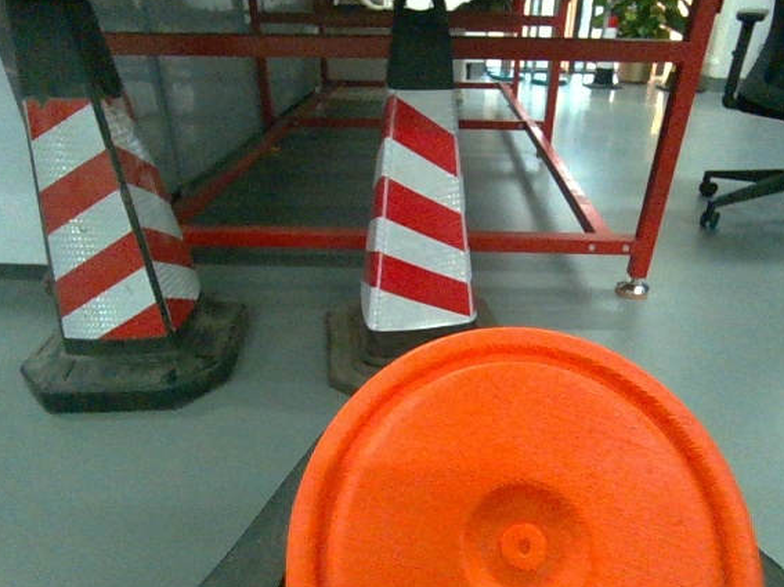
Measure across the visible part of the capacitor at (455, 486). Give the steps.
True size ≈ 5.0 cm
Edge pixels: (299, 486), (737, 486)
Apparent size = 737 - 299 = 438 px
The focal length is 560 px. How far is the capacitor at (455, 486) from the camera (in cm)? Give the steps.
Depth = focal length · true size / apparent size = 560 · 5.0 / 438 = 6.4 cm
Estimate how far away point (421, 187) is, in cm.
93.3
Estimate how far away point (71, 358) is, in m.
0.99
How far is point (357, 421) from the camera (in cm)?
6.5
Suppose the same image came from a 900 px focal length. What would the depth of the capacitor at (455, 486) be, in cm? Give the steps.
Depth = focal length · true size / apparent size = 900 · 5.0 / 438 = 10.3 cm
